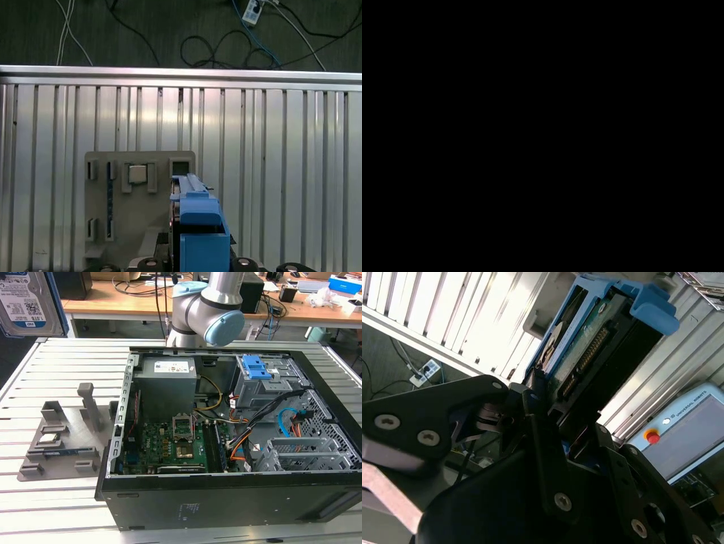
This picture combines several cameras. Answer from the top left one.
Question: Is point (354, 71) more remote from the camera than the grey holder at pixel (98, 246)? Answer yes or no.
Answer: Yes.

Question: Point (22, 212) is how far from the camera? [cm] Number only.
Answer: 49.0

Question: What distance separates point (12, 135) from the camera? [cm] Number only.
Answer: 50.0

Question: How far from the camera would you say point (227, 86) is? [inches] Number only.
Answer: 20.2

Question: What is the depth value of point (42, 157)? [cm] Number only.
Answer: 49.8

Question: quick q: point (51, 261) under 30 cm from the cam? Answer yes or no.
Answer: No.

